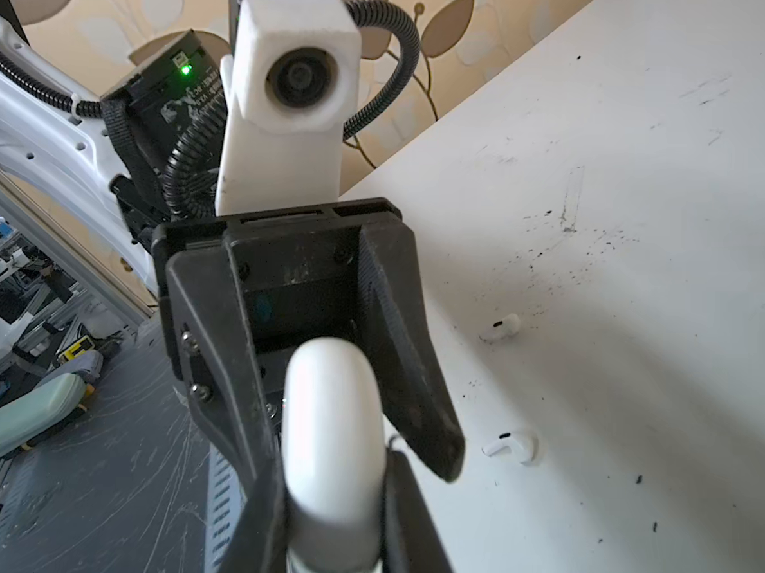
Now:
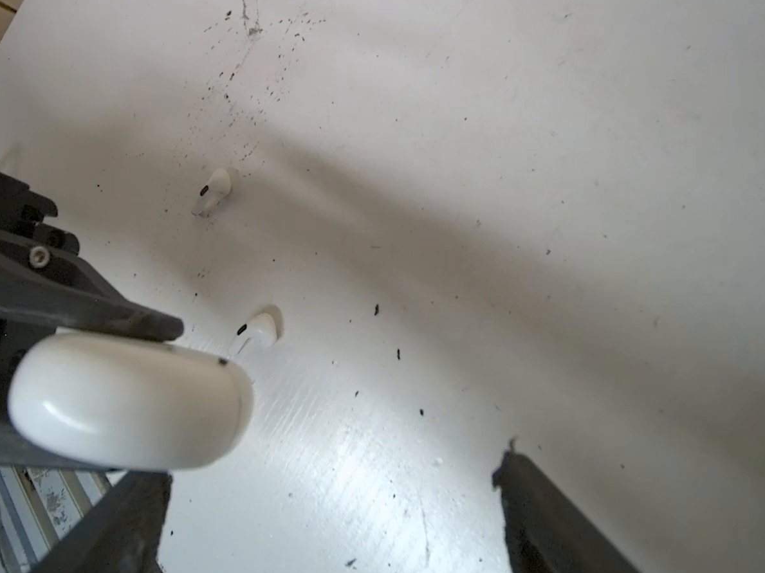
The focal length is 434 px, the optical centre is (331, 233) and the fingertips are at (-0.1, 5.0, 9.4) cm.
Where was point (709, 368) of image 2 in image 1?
out of view
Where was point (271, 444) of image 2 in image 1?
[502, 540]
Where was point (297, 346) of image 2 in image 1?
[546, 474]
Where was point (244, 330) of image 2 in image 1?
[506, 437]
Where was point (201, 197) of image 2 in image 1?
[492, 328]
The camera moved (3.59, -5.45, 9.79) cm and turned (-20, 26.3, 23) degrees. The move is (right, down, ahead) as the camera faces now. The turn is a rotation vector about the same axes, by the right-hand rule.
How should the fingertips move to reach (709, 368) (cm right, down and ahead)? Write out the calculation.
Match in image 1: out of view, so can't triangulate
Depth by eye ≈ 14.8 cm
Right of the camera ≈ 12.9 cm
Down from the camera ≈ 4.3 cm
From the fingertips = (right, down, depth) - fingertips = (12.9, 4.3, 14.8) - (-0.1, 5.0, 9.4) = (13.0, -0.7, 5.4) cm
Between the fingers? no
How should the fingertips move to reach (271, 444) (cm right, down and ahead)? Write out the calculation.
Match in image 1: (502, 540)
Lens distortion: small
Without the rotation = (502, 540) rotated by (20, -26.3, -23) degrees = (345, 302)
Parallax in y = 302 - 444 = -142 px
Pixels from centre = 302 - 233 = 69 px
Depth = (focal length * move down - pixels from centre * move ahead) / parallax = (434 * (-5.45) - 69 * 9.79) / (-142) = (-2365.3 - 675.51) / (-142) = -3040.81 / (-142) = 21.4 cm
Right of the camera ≈ -3.0 cm
Down from the camera ≈ 9.8 cm
From the fingertips = (right, down, depth) - fingertips = (-3.0, 9.8, 21.4) - (-0.1, 5.0, 9.4) = (-2.9, 4.8, 12.0) cm
Between the fingers? no
